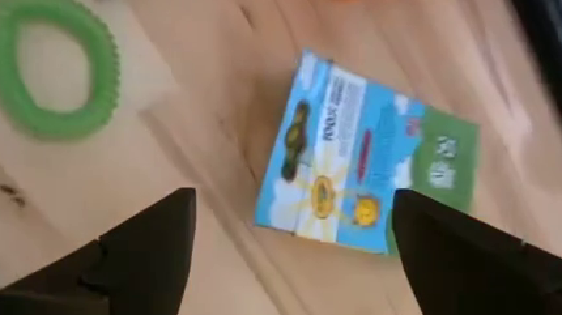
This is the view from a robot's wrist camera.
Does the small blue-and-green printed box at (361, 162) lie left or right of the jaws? Right.
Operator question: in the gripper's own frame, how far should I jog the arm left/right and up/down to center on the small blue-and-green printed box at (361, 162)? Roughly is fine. 1in to the right; 1in down.
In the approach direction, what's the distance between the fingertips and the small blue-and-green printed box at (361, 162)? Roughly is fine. 3in.
